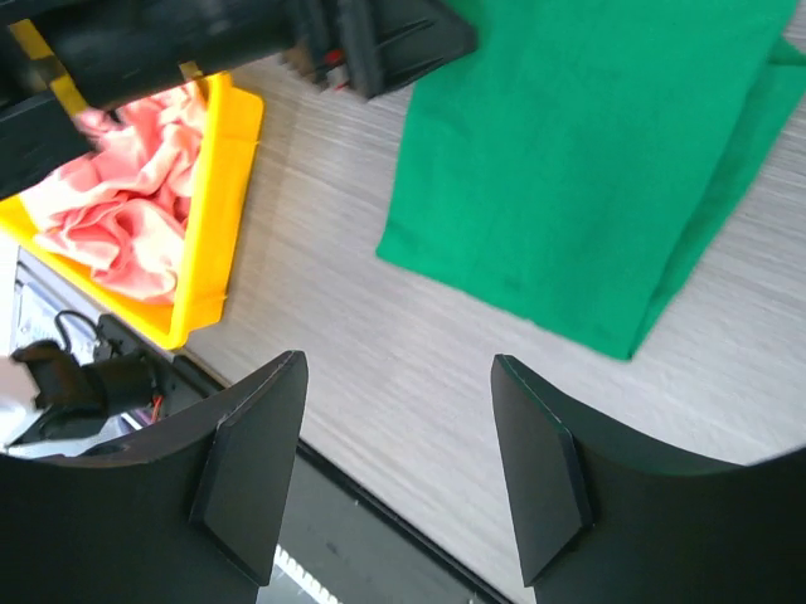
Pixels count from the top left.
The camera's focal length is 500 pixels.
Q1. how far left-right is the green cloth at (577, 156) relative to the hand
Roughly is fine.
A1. Best guess: 4 inches to the right.

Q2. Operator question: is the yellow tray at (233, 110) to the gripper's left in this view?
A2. Yes.

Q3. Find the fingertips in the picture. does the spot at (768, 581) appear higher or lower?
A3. In the picture, the spot at (768, 581) appears lower than the fingertips.

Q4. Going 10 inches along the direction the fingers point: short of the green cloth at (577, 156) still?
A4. No.

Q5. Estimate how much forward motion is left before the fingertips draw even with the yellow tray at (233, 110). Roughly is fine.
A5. It's 11 inches.

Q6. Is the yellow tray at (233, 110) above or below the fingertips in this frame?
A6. In the frame, the yellow tray at (233, 110) is above the fingertips.

